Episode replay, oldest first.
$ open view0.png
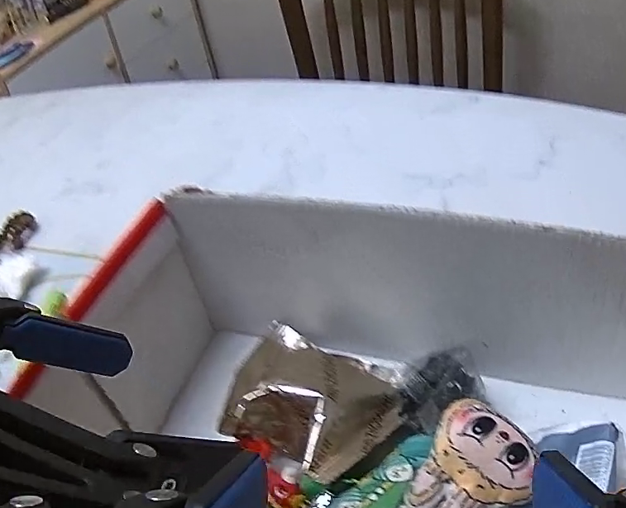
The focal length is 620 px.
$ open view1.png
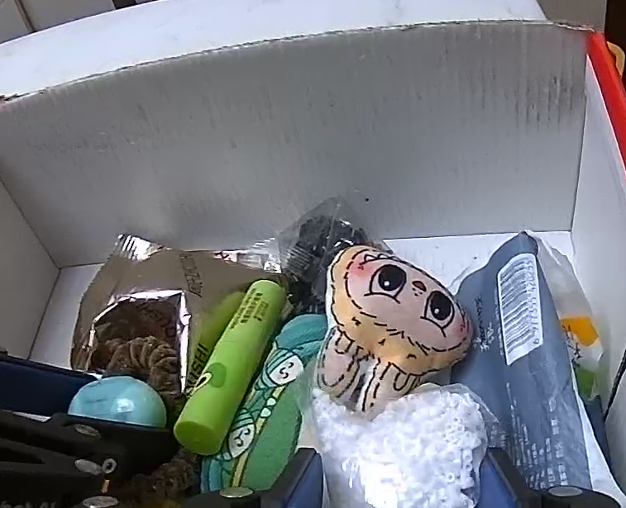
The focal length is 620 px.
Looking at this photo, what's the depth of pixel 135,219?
11.8 in
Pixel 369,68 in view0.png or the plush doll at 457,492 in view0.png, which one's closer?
the plush doll at 457,492 in view0.png
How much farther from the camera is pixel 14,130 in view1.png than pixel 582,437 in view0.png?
1.4 in
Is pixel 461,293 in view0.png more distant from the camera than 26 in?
no
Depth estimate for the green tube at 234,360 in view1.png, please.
8.4 in
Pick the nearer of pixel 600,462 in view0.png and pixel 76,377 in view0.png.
pixel 600,462 in view0.png
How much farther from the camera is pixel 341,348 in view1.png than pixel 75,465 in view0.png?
2.2 in
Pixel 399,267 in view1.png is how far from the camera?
8.0 in
